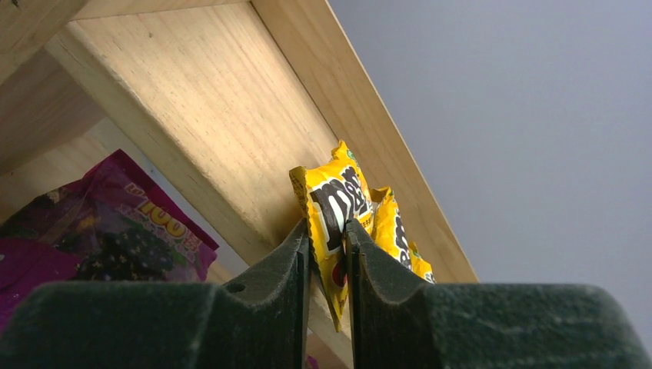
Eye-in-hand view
Operator: If the magenta bag at (104,230) were slid sideways to the farther side edge of the photo, which edge would it reach, right or left?
Robot: right
Operator: For the magenta bag at (104,230) to come late in a sideways sweep across the picture, which side should the sweep start on, right or left?
Robot: right
